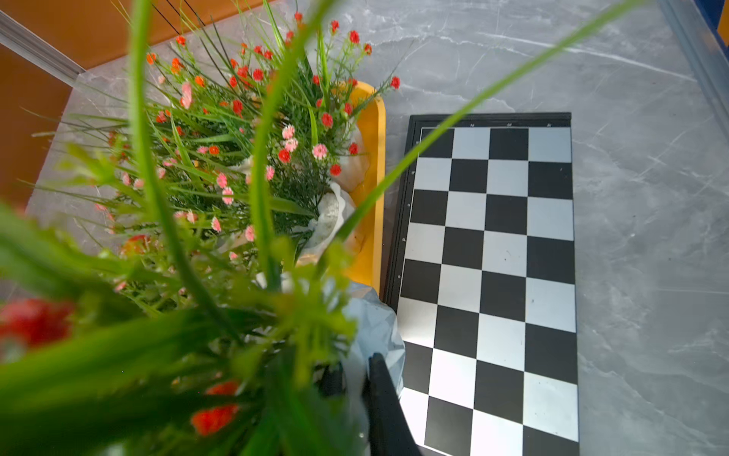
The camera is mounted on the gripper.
distance camera the surface at x=186, y=85 Answer: 17.7 cm
So which is further, the surface at x=436, y=100 or the surface at x=558, y=405? Answer: the surface at x=436, y=100
What's the depth to the surface at x=330, y=154? Answer: 20.5 cm
Which one is less deep in the scene, the surface at x=537, y=412 or the surface at x=609, y=61? Answer: the surface at x=537, y=412
how far away is the surface at x=527, y=105 from the camera in this shot Answer: 30.9 cm
Estimate, in the real 3D scene, the distance from the surface at x=558, y=405 to the surface at x=330, y=154. Answer: 25.5 cm
